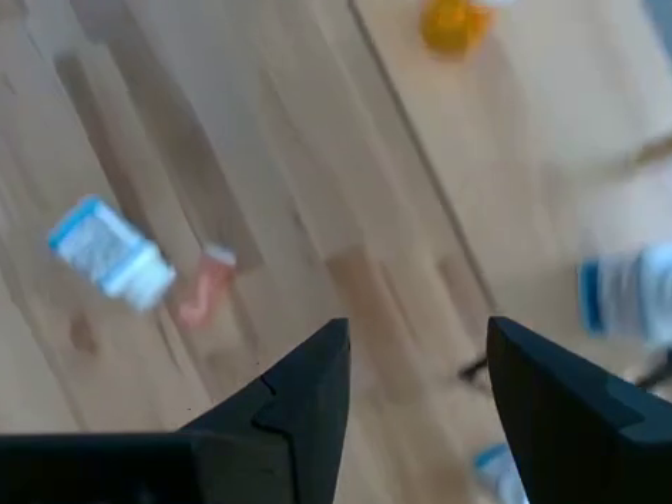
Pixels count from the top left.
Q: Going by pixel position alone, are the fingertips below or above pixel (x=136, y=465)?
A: Above
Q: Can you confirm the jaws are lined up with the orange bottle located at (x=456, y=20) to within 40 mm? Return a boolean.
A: False
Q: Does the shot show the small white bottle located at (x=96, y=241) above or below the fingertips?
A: Above
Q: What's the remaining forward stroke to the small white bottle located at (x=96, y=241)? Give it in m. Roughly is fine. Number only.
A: 0.22
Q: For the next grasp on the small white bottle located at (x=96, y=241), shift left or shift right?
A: left
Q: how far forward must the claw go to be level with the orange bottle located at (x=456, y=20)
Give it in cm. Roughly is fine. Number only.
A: 21
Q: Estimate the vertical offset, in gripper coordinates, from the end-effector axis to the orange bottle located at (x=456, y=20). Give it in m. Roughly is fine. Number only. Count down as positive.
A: -0.09
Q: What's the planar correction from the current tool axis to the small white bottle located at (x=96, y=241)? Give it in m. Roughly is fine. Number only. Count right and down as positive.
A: (-0.22, 0.05)
